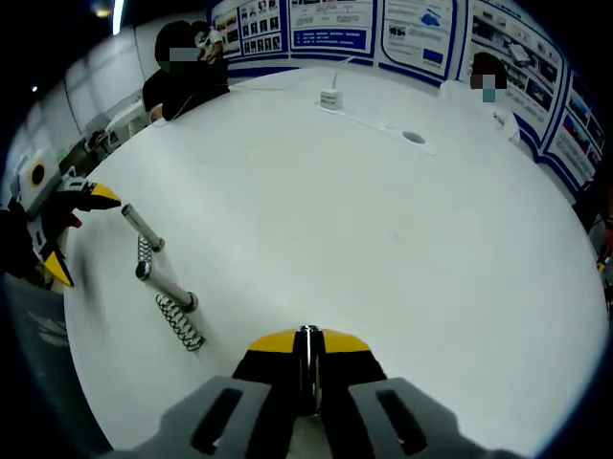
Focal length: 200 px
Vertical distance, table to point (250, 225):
0 millimeters
